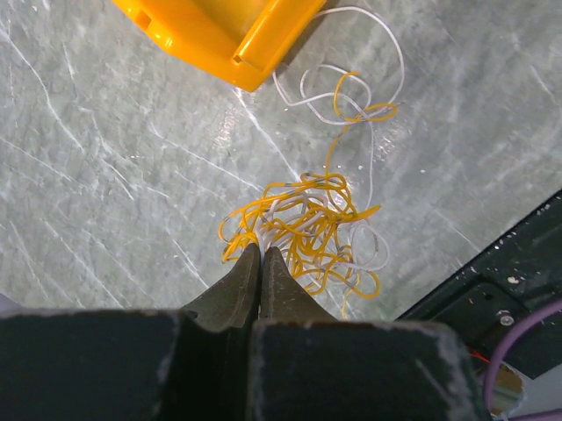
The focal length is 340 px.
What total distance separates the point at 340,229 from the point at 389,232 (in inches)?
1.52

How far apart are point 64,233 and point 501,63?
0.383m

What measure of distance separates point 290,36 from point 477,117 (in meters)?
0.134

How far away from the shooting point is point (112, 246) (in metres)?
0.326

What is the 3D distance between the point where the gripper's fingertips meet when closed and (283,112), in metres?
0.132

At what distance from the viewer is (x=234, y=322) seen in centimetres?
7.1

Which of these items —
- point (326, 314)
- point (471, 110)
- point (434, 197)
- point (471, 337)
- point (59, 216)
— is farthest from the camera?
point (59, 216)

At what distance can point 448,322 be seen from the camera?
0.290 m

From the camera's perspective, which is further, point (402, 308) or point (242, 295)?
point (402, 308)

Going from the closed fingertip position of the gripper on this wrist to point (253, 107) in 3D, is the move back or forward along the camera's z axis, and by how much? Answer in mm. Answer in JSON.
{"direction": "forward", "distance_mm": 99}

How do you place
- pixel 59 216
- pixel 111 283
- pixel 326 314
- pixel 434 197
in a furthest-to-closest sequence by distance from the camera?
1. pixel 111 283
2. pixel 59 216
3. pixel 434 197
4. pixel 326 314

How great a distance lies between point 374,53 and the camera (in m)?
0.221

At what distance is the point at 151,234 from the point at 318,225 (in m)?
0.198

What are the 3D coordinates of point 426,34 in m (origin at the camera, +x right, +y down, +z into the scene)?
(0.091, -0.111, 0.211)

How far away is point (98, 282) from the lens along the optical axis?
35.0 cm

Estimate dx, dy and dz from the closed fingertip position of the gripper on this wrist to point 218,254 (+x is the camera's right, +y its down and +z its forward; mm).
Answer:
(-50, 20, 161)

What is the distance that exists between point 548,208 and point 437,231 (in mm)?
75

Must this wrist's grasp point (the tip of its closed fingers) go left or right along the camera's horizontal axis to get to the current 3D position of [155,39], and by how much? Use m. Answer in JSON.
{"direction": "left", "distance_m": 0.054}

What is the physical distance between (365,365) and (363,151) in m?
0.231

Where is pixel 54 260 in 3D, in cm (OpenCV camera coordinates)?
(-23.0, 4.9, 34.7)

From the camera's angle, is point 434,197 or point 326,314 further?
point 434,197

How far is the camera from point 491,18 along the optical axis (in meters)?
0.203

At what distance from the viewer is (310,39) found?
0.223 meters

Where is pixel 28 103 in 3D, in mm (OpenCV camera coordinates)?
(-204, -89, 276)

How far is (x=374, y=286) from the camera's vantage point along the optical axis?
0.972ft

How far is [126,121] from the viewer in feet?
0.882
